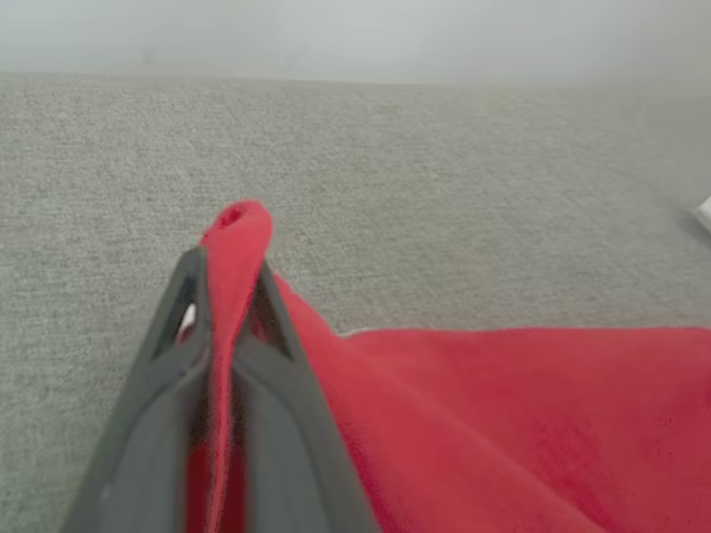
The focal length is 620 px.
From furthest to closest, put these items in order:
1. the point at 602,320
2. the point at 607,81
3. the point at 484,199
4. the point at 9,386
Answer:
the point at 607,81, the point at 484,199, the point at 602,320, the point at 9,386

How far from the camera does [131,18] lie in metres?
0.358

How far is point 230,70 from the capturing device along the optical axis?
0.417 m

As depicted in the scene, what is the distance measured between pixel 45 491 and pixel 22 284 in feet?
0.177

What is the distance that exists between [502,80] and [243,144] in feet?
1.223

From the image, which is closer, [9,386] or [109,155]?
[9,386]

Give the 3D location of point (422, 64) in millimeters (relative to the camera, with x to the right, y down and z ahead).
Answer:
(50, -157, 492)

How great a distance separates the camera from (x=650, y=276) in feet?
0.817

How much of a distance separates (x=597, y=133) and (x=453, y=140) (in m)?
0.107

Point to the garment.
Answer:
(236, 241)

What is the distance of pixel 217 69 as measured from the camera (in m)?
0.412

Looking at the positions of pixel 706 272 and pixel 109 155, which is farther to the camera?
pixel 706 272

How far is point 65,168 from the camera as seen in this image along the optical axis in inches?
6.94

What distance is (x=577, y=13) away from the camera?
1.724 feet

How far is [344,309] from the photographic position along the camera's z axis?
6.90 inches

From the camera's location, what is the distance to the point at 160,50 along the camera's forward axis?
381 mm

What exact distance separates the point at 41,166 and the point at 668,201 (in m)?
0.275

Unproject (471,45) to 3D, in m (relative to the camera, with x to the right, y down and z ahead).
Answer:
(0.088, -0.173, 0.502)
